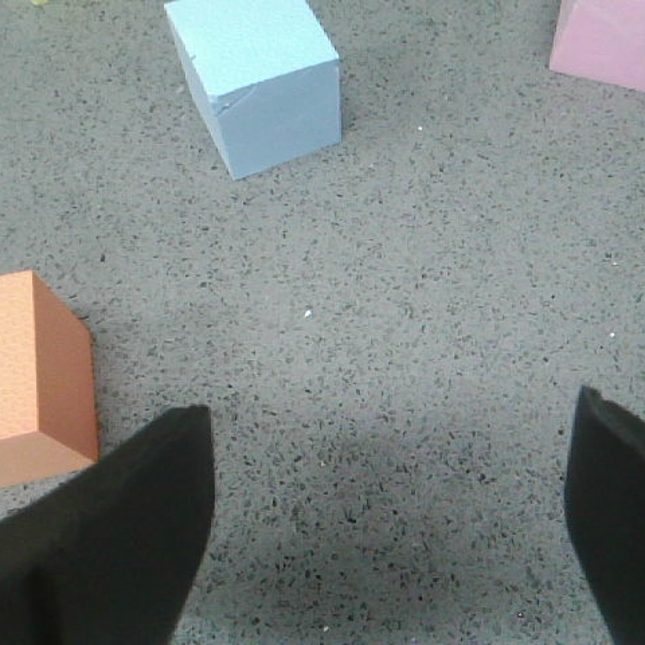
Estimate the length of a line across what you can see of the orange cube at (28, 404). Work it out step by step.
True size ≈ 8.2 cm
Opposite edges: (28, 272), (28, 480)
Size in the image = 480 − 272 = 208 px
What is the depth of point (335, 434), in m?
0.28
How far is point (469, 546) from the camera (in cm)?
26.4
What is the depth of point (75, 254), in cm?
30.9
